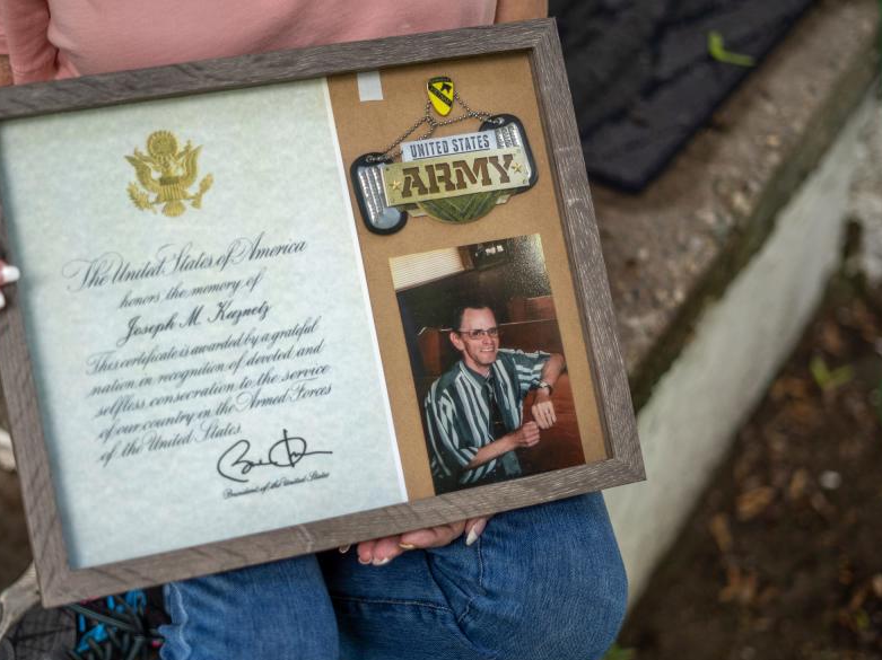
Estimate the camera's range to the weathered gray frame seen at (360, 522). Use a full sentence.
The weathered gray frame seen at (360, 522) lies at roughly 844 millimetres from the camera.

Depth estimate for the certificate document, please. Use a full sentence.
Relative to the camera, the certificate document sits at a depth of 832 millimetres.

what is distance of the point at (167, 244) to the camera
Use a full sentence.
The point at (167, 244) lies at roughly 831 millimetres from the camera.

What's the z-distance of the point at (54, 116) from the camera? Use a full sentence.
The point at (54, 116) has a depth from the camera of 817 millimetres.

